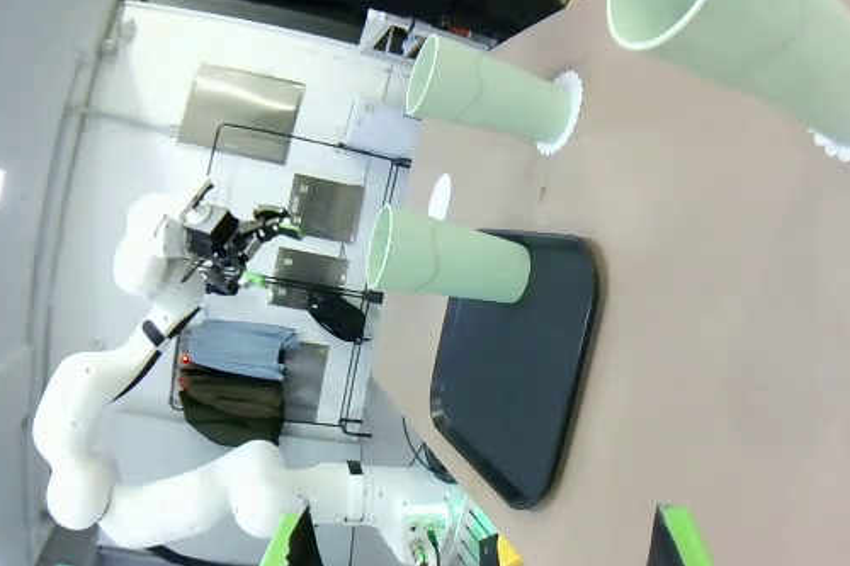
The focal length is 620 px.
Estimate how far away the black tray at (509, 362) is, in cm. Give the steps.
Real size ≈ 26.2 cm
Opposite edges: (485, 478), (538, 234)
Size in the image = sqrt((538 - 485)^2 + (478 - 234)^2) = 250 px
Distance from the camera = focal length * real size / size in the image = 620 * 26.2 / 250 = 65.0 cm
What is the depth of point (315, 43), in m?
3.94
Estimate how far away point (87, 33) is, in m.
3.04
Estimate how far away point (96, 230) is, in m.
3.67
